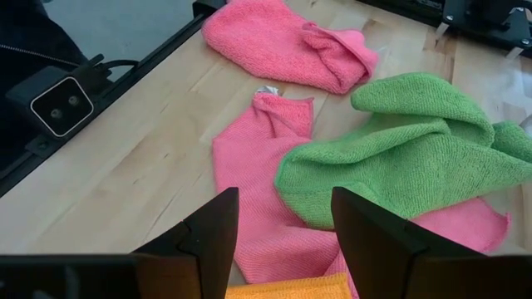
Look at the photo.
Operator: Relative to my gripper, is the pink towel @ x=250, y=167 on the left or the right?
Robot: left
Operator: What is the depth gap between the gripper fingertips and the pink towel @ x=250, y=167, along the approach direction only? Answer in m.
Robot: 0.123 m
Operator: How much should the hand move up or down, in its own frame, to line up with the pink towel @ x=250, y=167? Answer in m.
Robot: down: 0.042 m
